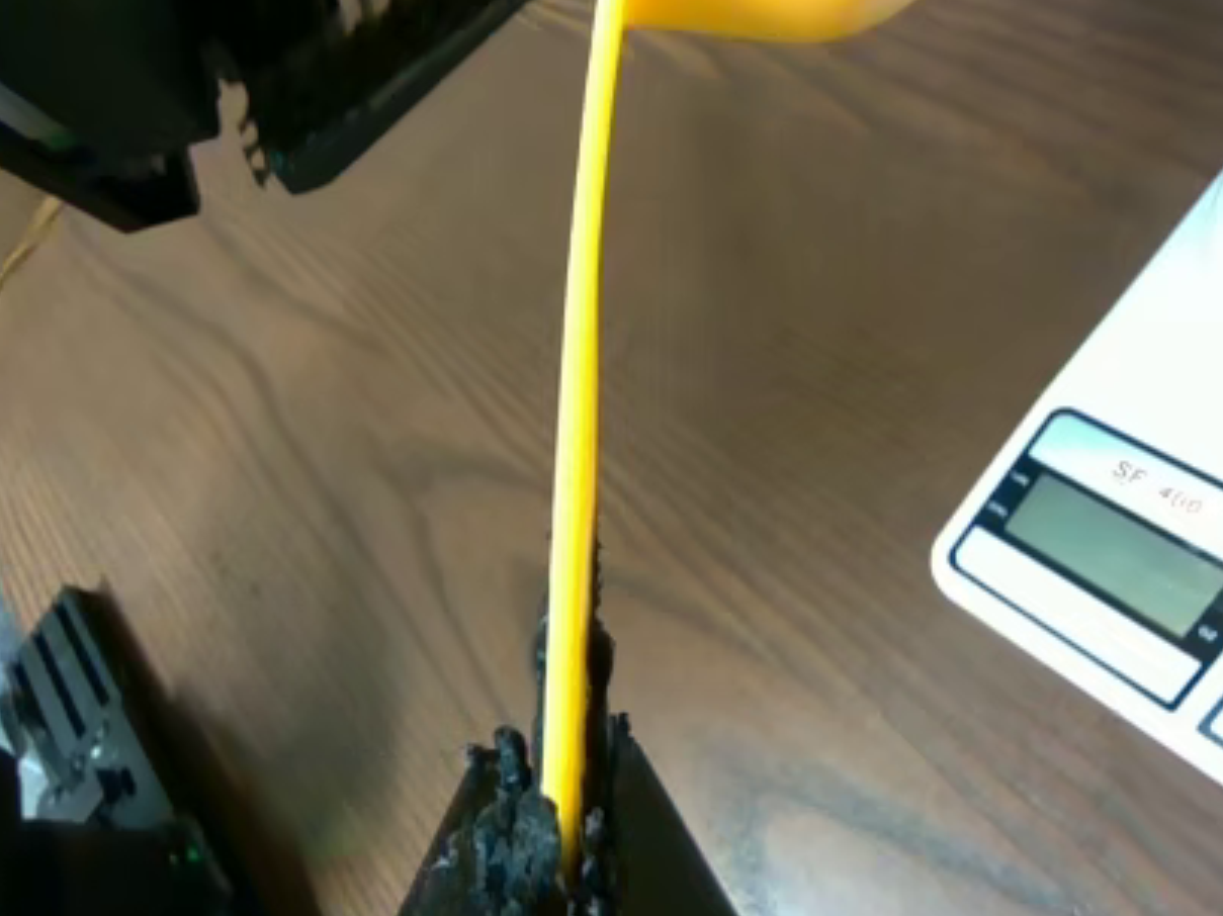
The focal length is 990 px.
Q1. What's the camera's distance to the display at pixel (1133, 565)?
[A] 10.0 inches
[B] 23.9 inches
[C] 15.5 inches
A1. [A] 10.0 inches

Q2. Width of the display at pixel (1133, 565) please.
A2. 0.8 inches

